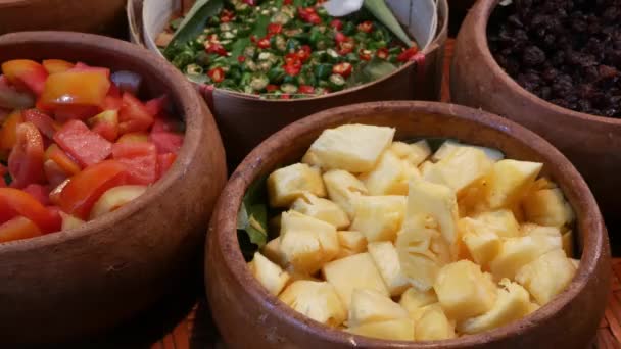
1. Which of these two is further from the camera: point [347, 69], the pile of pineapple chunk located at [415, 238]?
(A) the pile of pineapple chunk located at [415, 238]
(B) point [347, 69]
(B) point [347, 69]
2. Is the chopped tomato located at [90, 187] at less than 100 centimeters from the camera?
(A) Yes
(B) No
(A) Yes
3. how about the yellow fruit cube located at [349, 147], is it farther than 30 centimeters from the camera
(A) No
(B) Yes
(B) Yes
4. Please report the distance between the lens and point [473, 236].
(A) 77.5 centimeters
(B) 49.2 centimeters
(B) 49.2 centimeters
